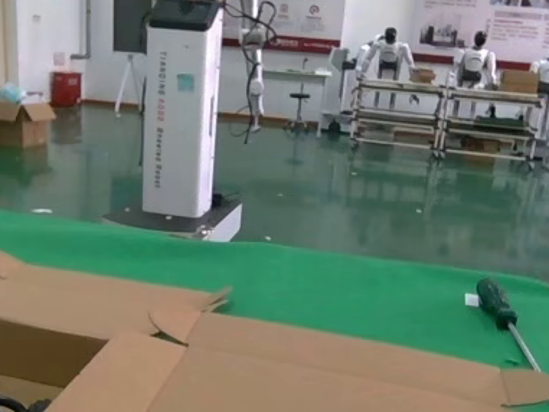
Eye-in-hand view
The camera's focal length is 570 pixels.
Q: How far away from the viewer does point (166, 272) sit?
A: Around 0.72 m.
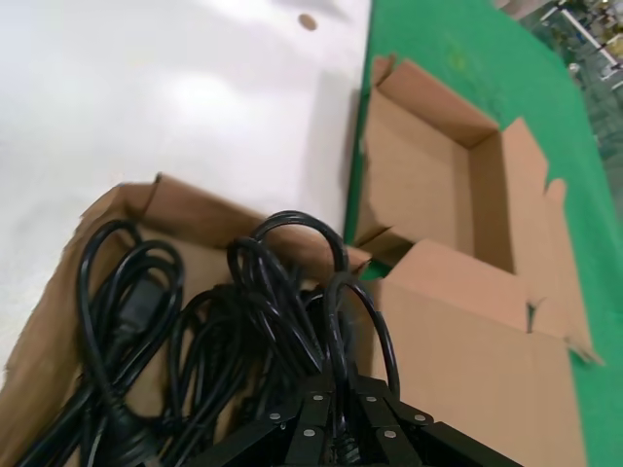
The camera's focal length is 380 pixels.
Q: How far away from the viewer does point (201, 359) sit?
A: Around 0.26 m.
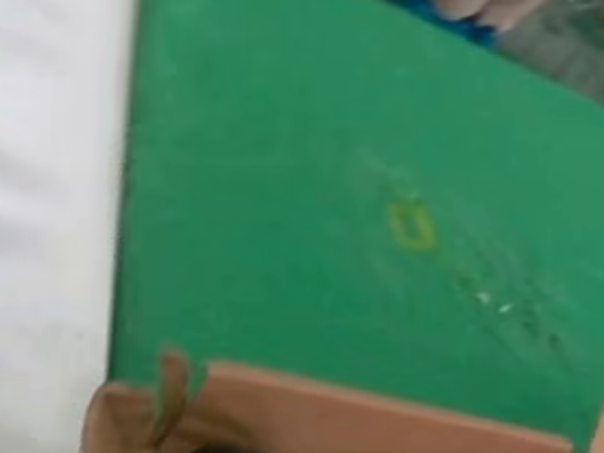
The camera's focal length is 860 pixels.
Q: How far away from the viewer does point (367, 375) sit?
A: Around 0.42 m.
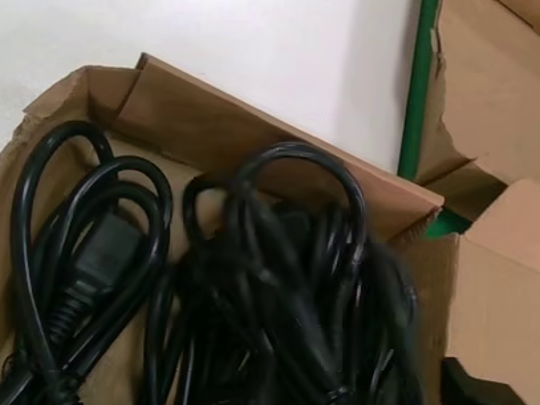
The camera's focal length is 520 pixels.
Q: How far away from the viewer does point (333, 39) sit?
A: Around 0.36 m.
